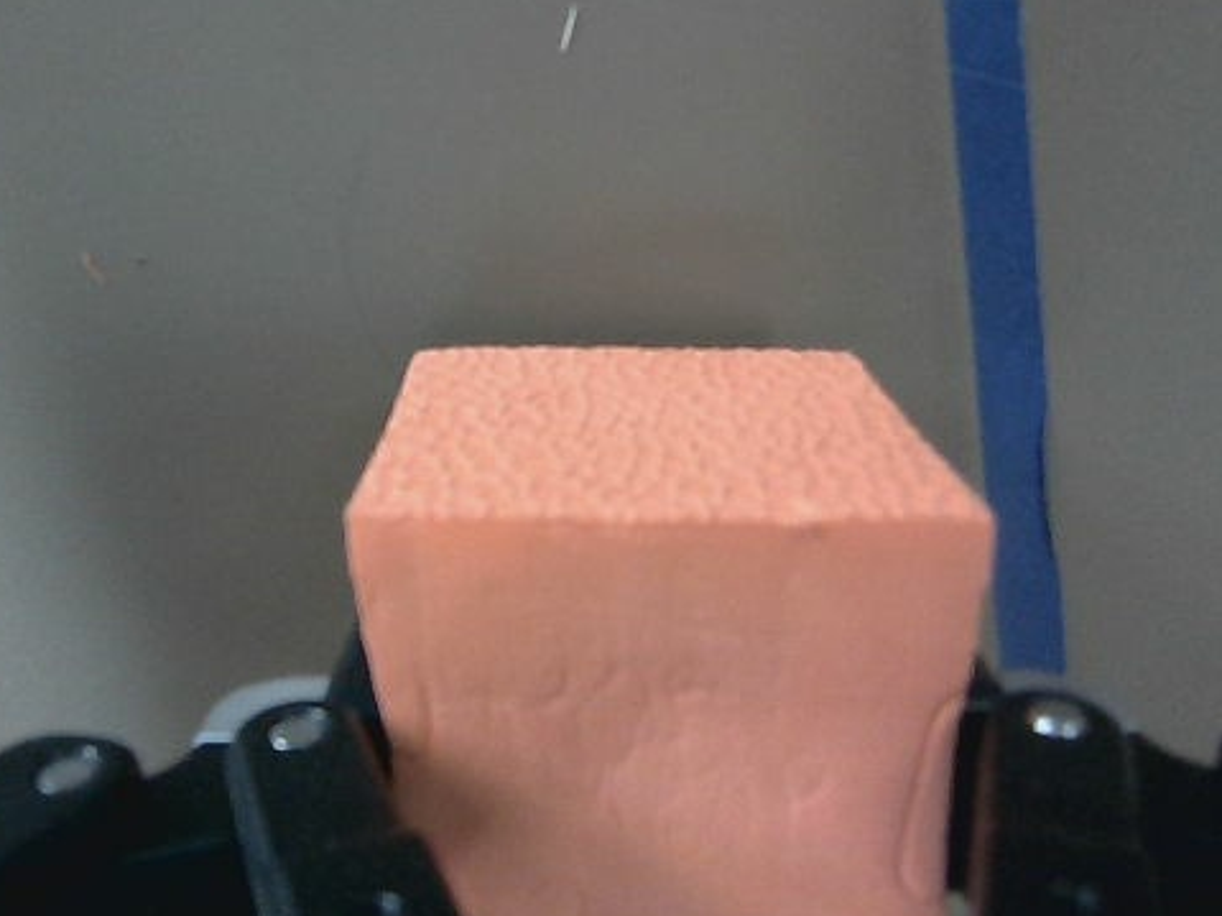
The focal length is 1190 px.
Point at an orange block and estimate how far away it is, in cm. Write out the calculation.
Location: (669, 588)
Edges: (368, 646), (973, 646)
Apparent size = 973 - 368 = 605 px
Real size ~ 5.5 cm
Depth = focal length * real size / apparent size = 1190 * 5.5 / 605 = 10.8 cm
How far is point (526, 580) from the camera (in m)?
0.106
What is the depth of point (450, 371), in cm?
14.6
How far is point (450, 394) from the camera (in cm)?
13.7
